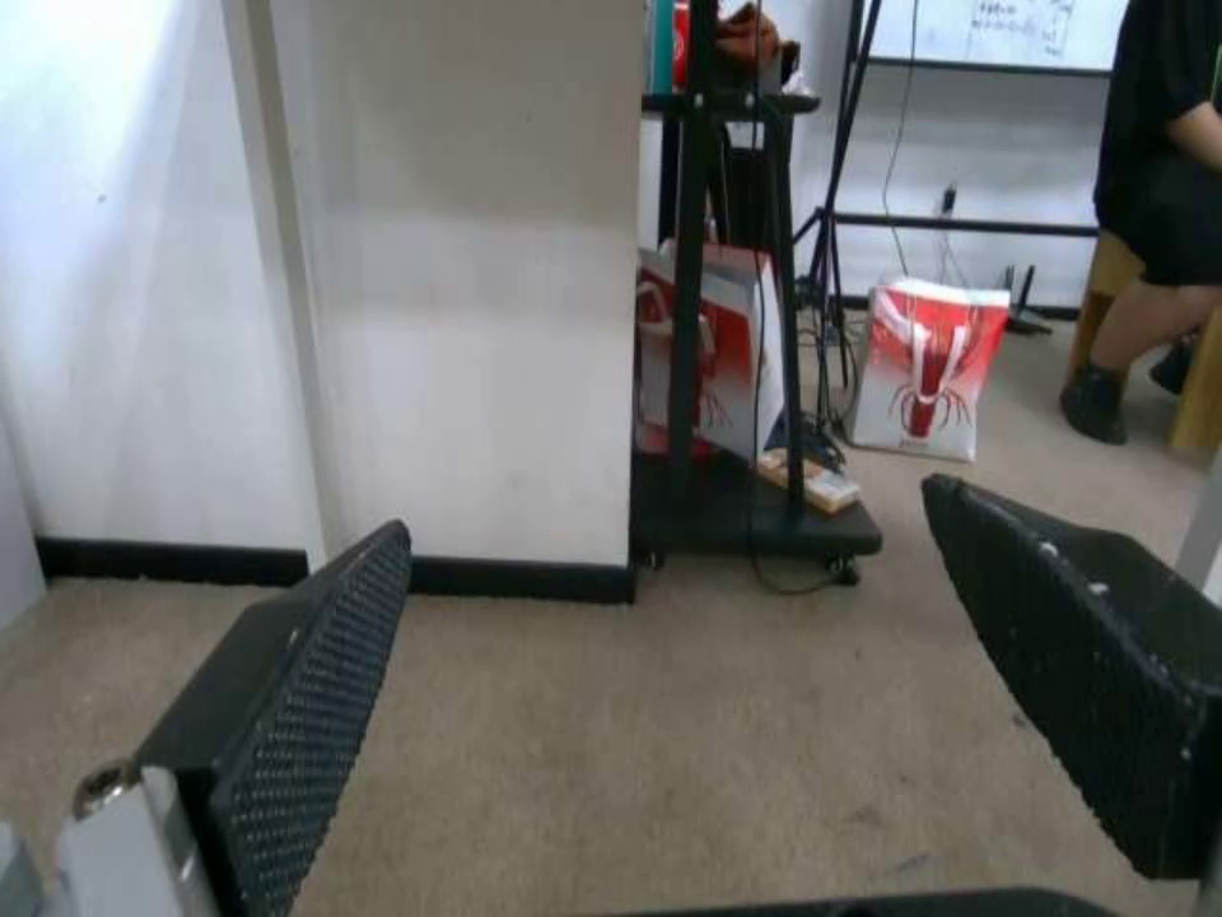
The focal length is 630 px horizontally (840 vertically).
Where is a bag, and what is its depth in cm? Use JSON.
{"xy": [936, 335], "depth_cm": 144.6}
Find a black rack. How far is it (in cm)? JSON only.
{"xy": [702, 504], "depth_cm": 107.1}
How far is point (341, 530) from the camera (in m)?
0.926
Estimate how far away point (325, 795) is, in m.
0.087
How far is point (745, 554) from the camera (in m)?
1.047
